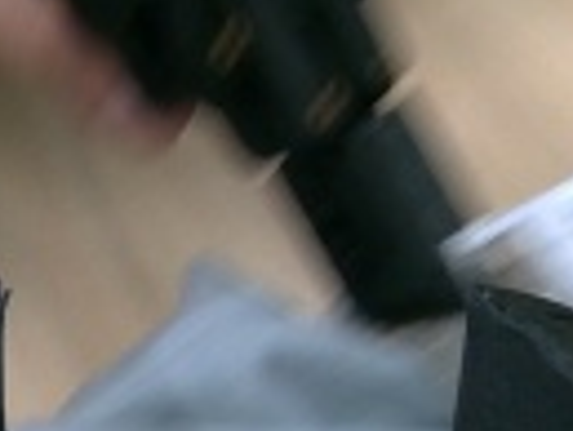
Query: Camera distance of the spot at pixel column 353, row 428 in cm? Leave out the unit.
Result: 20.7
Query: How much distance separates the camera from the spot at pixel column 113, row 362 in cm? Leave out the unit.
Result: 22.9
Query: How far does the camera sit from the spot at pixel column 428, row 246 in cm? Leave out the unit.
Result: 17.6
Query: Can you tell how far the spot at pixel column 553, row 384 is from the camera in cm? Leave out the unit.
Result: 8.6
Query: Is the spot at pixel column 495, row 157 further away from the camera than the spot at pixel column 77, row 77?
Result: Yes.
Query: Could you check if the spot at pixel column 77, row 308 is closer to the camera than 14 centimetres?
Result: No.
